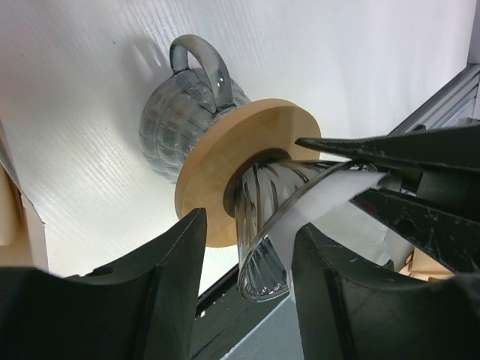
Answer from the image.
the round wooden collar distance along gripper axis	2.3 in
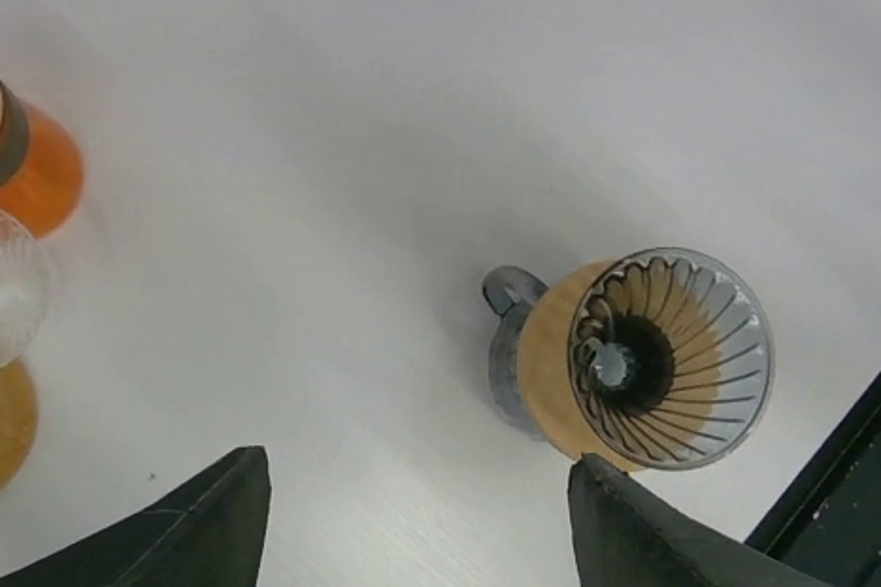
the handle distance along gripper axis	11.3 in
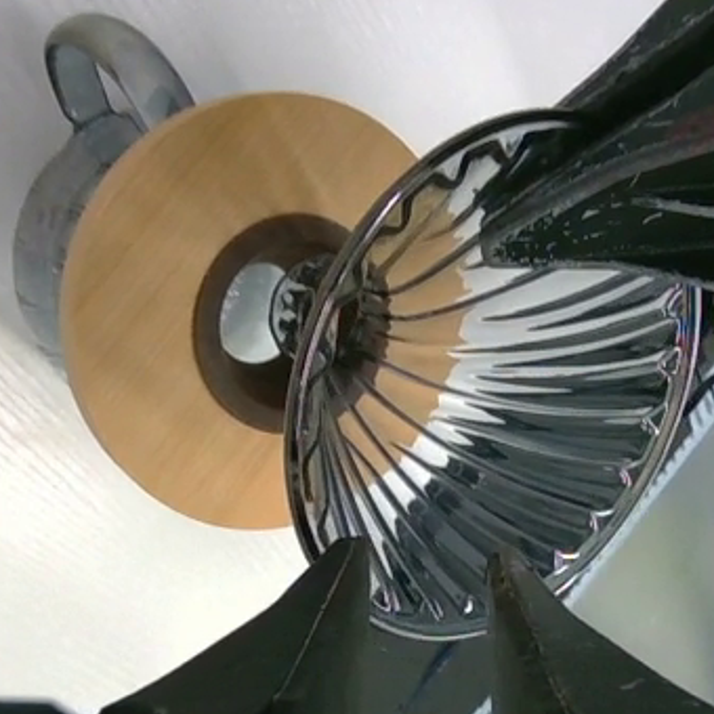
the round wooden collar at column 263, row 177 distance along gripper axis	4.2 in
